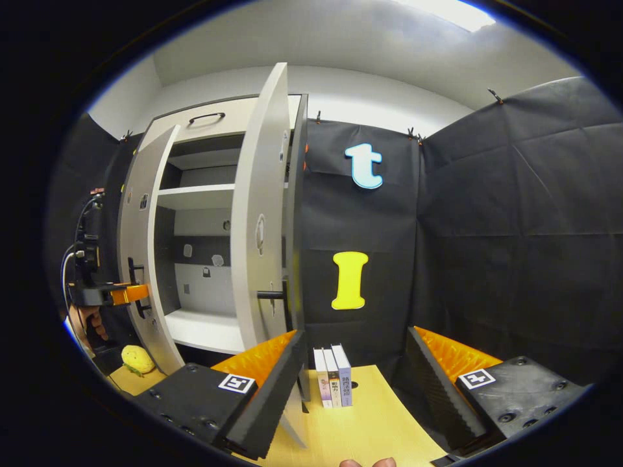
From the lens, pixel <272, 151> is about 0.271 m away.
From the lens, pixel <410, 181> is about 1.037 m away.
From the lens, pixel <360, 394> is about 0.509 m away.
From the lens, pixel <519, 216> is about 0.418 m away.
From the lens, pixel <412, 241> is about 1.002 m away.
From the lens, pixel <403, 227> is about 1.003 m away.
